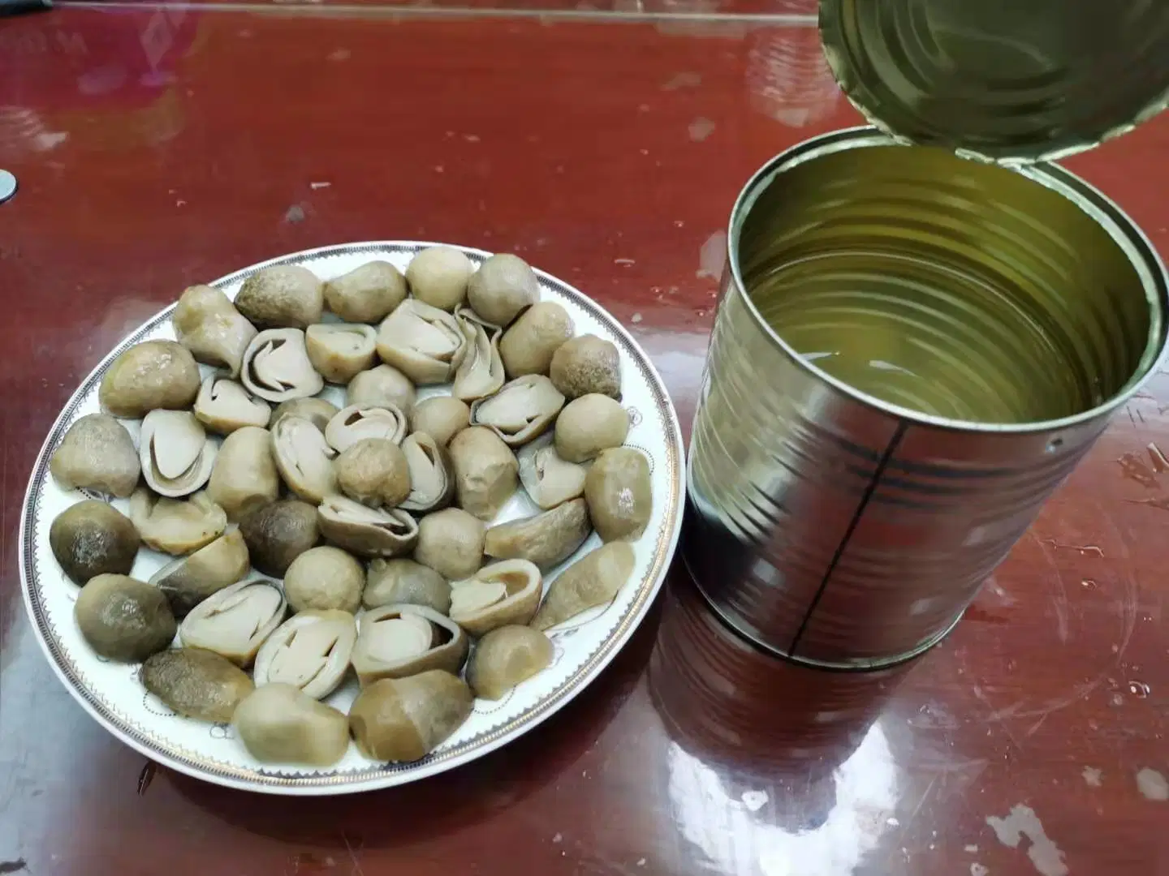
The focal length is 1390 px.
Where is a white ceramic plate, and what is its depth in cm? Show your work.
Position in the image: (356, 770)
Edge pixels: (48, 658), (679, 494)
Size in pixels = sqrt((679 - 48)^2 + (658 - 494)^2) = 652 px
Real size: about 25.7 cm
Depth = focal length * real size / size in pixels = 1390 * 25.7 / 652 = 54.8 cm
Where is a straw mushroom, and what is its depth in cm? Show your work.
Position in the image: (409, 715)
Edge pixels: (353, 735), (472, 693)
Size in pixels = sqrt((472 - 353)^2 + (735 - 693)^2) = 126 px
Real size: about 4.7 cm
Depth = focal length * real size / size in pixels = 1390 * 4.7 / 126 = 51.8 cm
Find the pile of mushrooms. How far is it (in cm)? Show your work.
Position in the image: (353, 499)
Edge pixels: (77, 597), (624, 410)
Size in pixels = sqrt((624 - 77)^2 + (597 - 410)^2) = 578 px
Real size: about 24.6 cm
Depth = focal length * real size / size in pixels = 1390 * 24.6 / 578 = 59.2 cm
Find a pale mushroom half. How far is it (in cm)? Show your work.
Position in the image: (407, 642)
Edge pixels: (353, 648), (465, 637)
Size in pixels = sqrt((465 - 353)^2 + (648 - 637)^2) = 113 px
Real size: about 4.4 cm
Depth = focal length * real size / size in pixels = 1390 * 4.4 / 113 = 54.1 cm
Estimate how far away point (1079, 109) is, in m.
0.489
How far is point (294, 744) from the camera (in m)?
0.515
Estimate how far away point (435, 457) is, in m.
0.606
